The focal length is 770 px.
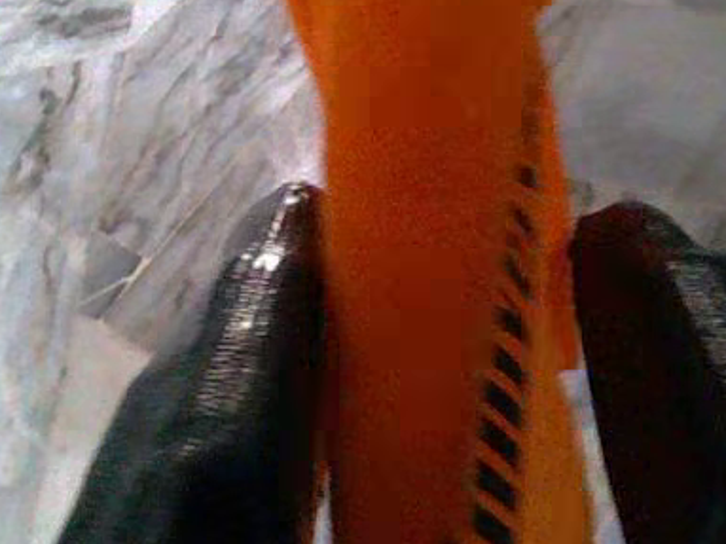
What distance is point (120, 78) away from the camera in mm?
1149

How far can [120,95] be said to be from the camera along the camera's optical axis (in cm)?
113.2

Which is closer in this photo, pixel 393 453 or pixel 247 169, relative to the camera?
pixel 393 453

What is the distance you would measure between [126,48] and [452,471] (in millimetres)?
1224

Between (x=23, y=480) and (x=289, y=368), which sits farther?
(x=23, y=480)

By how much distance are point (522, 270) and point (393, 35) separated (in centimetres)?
2.4

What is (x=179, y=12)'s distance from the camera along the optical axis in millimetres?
1195

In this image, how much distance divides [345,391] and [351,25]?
34 mm

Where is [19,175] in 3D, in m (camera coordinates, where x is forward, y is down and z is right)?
(1.100, -0.138, -0.484)

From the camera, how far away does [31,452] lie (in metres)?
0.898

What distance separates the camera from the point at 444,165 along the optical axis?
6.7 cm

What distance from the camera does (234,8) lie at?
117.0 centimetres

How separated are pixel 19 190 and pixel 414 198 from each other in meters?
1.132

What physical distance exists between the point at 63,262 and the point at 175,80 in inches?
12.22

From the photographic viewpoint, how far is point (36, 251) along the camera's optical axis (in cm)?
102.9

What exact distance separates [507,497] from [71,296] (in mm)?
984

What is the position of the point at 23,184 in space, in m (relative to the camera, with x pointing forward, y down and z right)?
(1.089, -0.123, -0.473)

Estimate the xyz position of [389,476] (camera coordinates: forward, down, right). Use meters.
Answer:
(0.075, 0.019, 0.003)

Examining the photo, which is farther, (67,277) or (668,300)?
(67,277)

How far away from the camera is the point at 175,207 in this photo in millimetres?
1013

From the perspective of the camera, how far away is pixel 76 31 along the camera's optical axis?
122.4 cm
